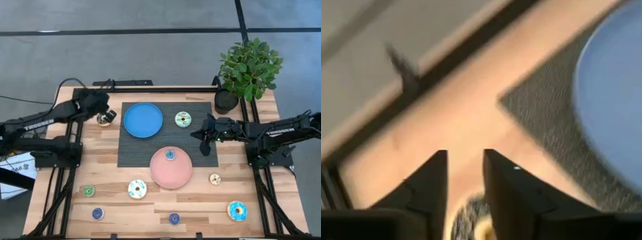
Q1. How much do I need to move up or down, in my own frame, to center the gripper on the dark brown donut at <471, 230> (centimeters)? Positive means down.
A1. 10.4

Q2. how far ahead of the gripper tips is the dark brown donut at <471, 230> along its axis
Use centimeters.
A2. 7.1

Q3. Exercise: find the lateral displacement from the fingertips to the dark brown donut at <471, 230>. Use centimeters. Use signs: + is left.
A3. -1.2

